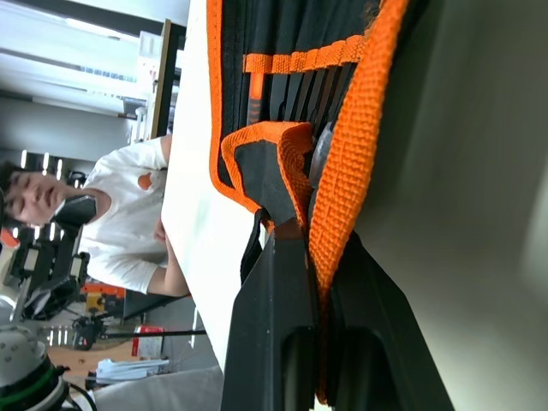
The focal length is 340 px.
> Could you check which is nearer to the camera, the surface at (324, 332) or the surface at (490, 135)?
the surface at (324, 332)
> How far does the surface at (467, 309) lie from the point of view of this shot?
around 8.7 centimeters
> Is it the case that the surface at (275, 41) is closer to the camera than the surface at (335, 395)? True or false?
false
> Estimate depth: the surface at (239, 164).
around 19.1 centimeters
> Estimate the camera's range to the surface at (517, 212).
around 7.9 centimeters
